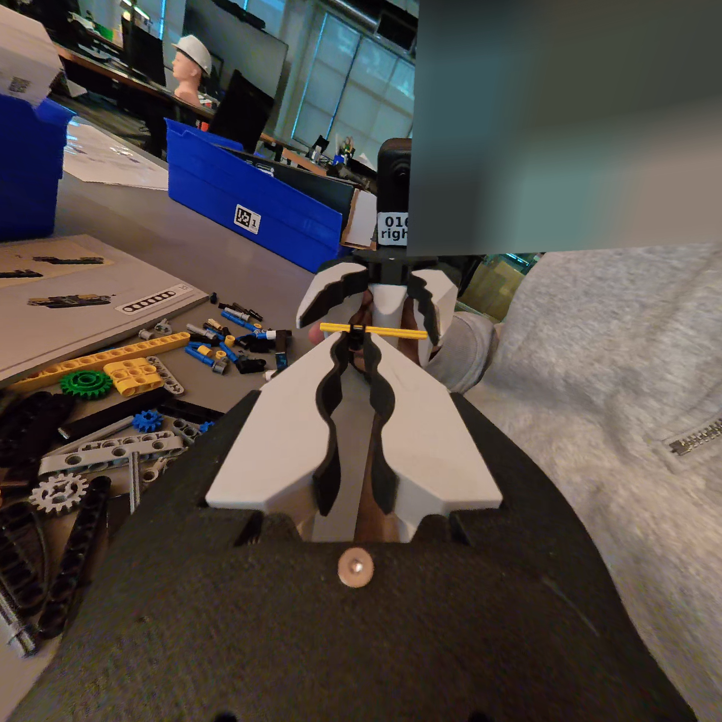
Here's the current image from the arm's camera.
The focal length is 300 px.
Which lies at a shorter distance from the camera: point [88, 491] or point [277, 225]? Use a full sentence.
In this photo, of point [88, 491] and point [277, 225], the one closer to the camera is point [88, 491].
how far away is point [669, 635] from the camera in this shot
Measure in centimeters. Use a full sentence.
Point [669, 635] appears at a camera distance of 11.4 centimetres.
Could you estimate how far point [146, 20] is from the camera? Measure in centimeters. Use a full sentence.
Point [146, 20] sits 393.6 centimetres from the camera.
With point [273, 353] as zero, what's the depth of point [407, 27]? Measure in centimeters. Use a full sentence.
How much farther point [407, 27] is than point [273, 353] from the camera: 405.0 centimetres.
How far does point [56, 62] lie from the point of view of this shot? Measure in centimeters. Use a full sentence.
The distance between the lens and point [56, 62] is 20.8 centimetres.
